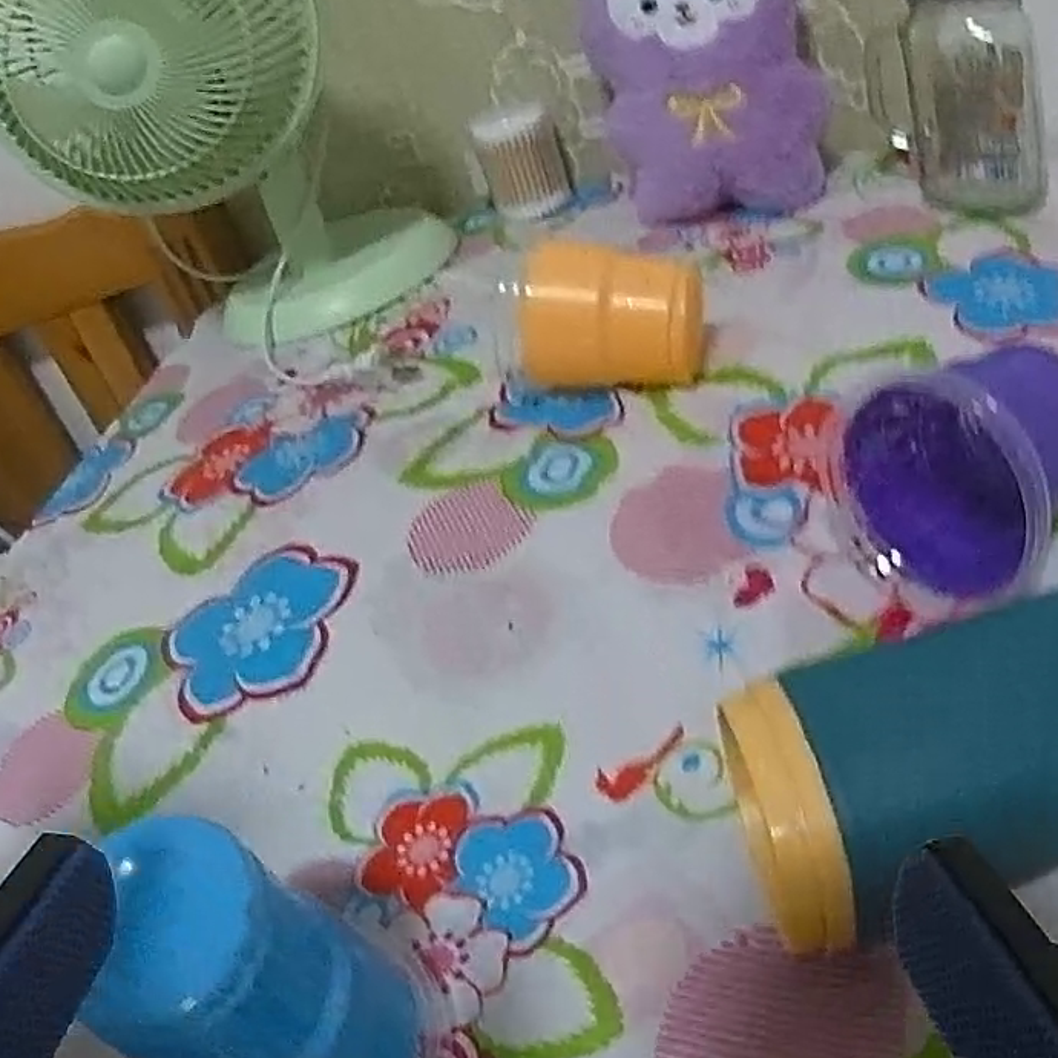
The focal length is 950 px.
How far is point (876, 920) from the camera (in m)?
0.178
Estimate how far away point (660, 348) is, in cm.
38.3
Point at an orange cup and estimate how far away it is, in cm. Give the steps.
Location: (611, 313)
Edge pixels: (515, 313), (706, 313)
Size in pixels = 706 - 515 = 191 px
Actual size ≈ 8.0 cm
Depth = focal length × actual size / size in pixels = 950 × 8.0 / 191 = 39.8 cm
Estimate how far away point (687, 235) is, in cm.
52.9
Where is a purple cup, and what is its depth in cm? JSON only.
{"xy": [960, 471], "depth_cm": 29.4}
